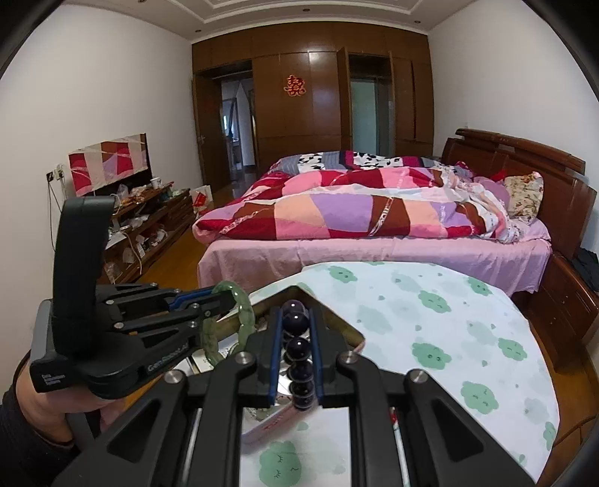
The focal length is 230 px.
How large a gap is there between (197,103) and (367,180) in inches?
116.74

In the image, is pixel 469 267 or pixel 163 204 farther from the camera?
pixel 163 204

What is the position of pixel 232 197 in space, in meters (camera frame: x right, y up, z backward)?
(-0.896, 0.874, -3.276)

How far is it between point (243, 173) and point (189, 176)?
1.762 m

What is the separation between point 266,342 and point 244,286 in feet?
2.885

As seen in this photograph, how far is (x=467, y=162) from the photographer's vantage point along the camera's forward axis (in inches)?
65.06

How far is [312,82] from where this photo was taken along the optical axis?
2464 mm

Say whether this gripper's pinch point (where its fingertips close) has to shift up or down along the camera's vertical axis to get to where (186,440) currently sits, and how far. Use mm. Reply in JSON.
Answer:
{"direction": "down", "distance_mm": 21}

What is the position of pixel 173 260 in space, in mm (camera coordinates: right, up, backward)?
(-974, -39, -1714)

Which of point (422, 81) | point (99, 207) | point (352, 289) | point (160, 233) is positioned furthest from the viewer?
point (422, 81)

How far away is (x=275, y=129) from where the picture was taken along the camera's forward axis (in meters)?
2.875

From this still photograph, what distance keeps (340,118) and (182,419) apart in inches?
132.31

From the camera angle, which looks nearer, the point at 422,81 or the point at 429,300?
the point at 429,300

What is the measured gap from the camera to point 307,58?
7.431ft

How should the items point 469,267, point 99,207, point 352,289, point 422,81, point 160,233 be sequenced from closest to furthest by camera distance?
point 99,207 → point 352,289 → point 469,267 → point 160,233 → point 422,81

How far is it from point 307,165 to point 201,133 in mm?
2193

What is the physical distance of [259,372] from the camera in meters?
0.073

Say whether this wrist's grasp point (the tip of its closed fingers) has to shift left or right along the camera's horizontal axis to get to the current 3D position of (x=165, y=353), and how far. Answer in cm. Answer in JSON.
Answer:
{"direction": "left", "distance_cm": 7.4}

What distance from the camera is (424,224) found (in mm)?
850

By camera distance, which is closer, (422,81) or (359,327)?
(359,327)

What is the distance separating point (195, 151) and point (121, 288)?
11.003ft

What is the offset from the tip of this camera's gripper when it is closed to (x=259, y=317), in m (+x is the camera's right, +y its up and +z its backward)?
(-0.052, -0.057, -0.211)

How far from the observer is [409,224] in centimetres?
85.2

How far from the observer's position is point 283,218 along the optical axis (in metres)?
0.898

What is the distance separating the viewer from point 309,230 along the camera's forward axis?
0.879 metres

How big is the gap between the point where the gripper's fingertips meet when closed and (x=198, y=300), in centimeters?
8.4

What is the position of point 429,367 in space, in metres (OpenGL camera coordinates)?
(0.190, -0.155, -0.249)
